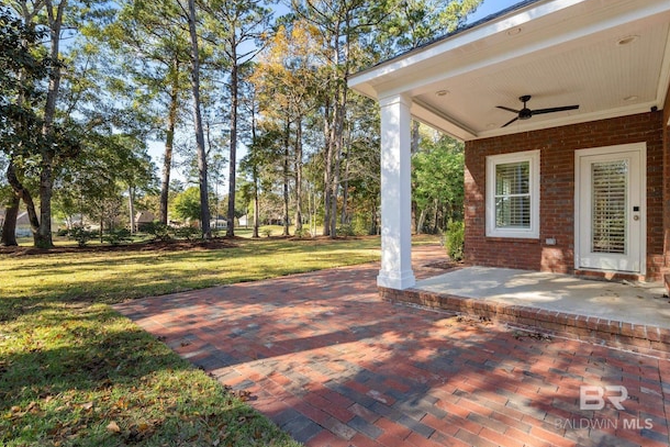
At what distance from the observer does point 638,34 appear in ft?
9.18

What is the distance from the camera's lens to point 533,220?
552cm

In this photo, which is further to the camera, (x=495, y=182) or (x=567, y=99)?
(x=495, y=182)

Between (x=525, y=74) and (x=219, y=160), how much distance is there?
2266 centimetres

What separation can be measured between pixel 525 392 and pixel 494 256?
4.31m

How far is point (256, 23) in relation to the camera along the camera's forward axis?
1549 centimetres

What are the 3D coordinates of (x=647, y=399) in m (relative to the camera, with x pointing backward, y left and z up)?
(-1.94, -1.88, -1.06)

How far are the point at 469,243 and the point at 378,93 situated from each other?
3.51 meters

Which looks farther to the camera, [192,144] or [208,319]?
[192,144]

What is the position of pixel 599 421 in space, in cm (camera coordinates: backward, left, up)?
(-173, -142, -107)

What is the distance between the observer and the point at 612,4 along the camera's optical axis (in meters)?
2.58

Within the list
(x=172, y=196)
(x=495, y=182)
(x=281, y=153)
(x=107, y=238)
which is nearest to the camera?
(x=495, y=182)

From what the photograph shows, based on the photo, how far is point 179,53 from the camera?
1431cm

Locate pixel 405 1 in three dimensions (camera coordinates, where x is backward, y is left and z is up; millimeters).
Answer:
(-13197, -2893, 9041)

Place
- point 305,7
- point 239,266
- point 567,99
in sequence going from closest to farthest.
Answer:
1. point 567,99
2. point 239,266
3. point 305,7

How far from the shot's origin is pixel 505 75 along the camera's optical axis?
3702 mm

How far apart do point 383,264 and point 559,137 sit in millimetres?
3657

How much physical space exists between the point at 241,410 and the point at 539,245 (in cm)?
535

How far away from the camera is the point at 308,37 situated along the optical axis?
1453 cm

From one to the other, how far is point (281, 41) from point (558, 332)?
15.7m

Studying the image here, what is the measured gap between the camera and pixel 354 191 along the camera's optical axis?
85.0 feet

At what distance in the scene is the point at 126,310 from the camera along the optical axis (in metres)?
4.06

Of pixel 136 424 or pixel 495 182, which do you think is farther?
pixel 495 182
